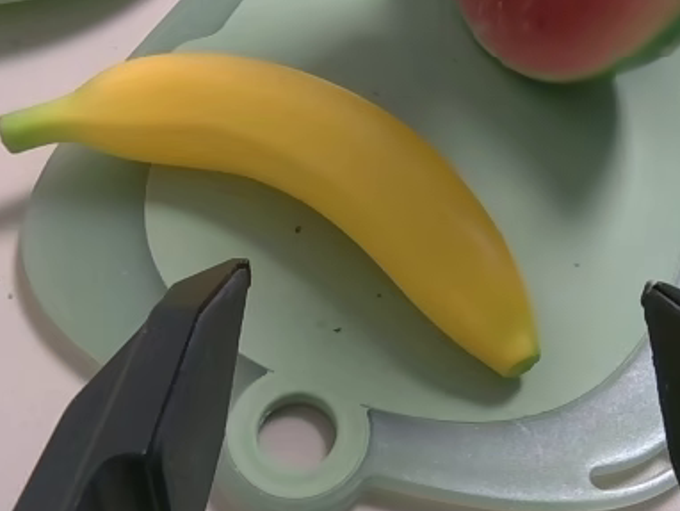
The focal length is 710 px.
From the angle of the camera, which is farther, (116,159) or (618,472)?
(116,159)

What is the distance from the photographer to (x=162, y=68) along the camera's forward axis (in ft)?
0.673

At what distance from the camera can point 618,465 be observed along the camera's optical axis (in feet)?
0.543

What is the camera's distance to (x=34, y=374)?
0.599 ft

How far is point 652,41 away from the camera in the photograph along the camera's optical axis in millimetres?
198

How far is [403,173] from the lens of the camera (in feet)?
0.607

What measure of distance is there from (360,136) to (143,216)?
0.070 meters

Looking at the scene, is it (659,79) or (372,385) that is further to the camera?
(659,79)

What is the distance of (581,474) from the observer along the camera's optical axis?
0.539ft

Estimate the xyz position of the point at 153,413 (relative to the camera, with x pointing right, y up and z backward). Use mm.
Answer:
(-22, -19, -85)

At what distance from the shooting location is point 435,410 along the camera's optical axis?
6.87 inches

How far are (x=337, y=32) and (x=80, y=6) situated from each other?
0.099 metres

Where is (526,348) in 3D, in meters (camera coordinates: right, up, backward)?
(0.045, -0.023, -0.169)

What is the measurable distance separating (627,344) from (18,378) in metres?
0.159

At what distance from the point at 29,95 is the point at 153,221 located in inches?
3.01

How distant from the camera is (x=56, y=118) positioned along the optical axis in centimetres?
20.1

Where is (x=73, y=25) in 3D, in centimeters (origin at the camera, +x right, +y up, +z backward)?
(-9.8, 8.5, -26.8)

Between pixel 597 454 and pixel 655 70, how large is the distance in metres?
0.157

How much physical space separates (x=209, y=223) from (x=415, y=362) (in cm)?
7.4

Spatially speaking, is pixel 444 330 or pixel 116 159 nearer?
pixel 444 330

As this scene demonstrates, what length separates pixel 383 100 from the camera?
0.244m
